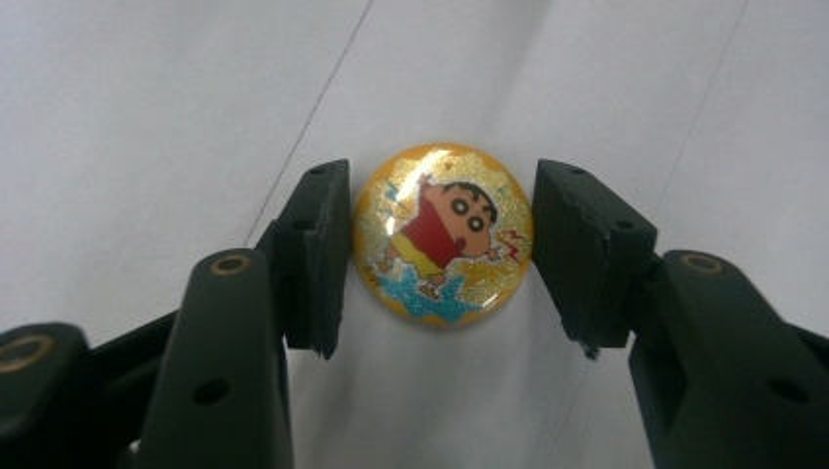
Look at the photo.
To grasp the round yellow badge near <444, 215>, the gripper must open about 39mm.
